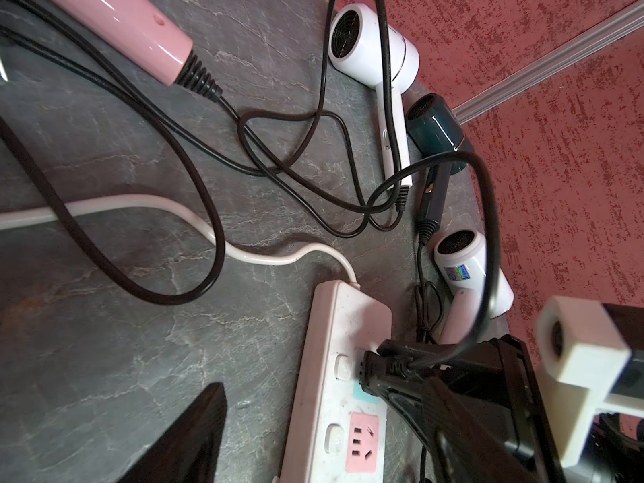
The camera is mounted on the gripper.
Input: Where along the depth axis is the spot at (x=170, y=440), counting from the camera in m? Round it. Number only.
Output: 0.07
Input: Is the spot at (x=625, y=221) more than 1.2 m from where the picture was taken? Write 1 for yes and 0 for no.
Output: 0
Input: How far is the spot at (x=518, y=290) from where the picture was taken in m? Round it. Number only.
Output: 0.63
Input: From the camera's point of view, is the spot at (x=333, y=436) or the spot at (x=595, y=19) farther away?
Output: spot at (x=595, y=19)
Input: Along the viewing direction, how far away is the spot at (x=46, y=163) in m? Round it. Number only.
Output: 0.14
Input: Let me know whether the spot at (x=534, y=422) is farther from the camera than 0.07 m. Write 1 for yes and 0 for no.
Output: 1
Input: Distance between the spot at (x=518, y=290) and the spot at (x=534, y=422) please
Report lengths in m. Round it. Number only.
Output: 0.58
